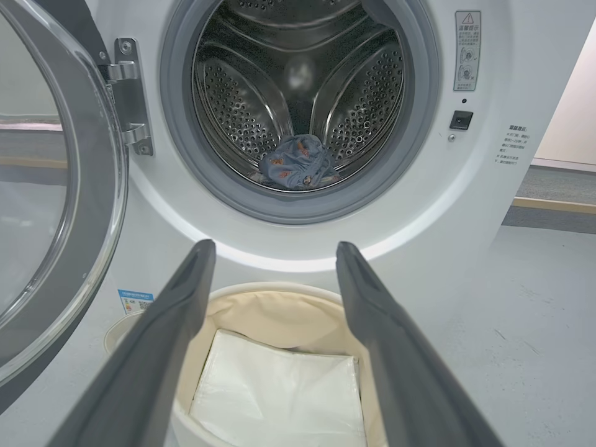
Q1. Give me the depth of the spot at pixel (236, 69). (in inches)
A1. 25.4 in

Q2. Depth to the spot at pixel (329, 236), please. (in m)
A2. 0.474 m

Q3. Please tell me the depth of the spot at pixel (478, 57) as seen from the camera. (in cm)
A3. 33.0 cm

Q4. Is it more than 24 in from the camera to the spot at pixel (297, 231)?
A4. No

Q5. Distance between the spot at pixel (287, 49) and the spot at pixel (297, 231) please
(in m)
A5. 0.409 m

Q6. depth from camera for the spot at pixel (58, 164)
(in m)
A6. 0.264 m

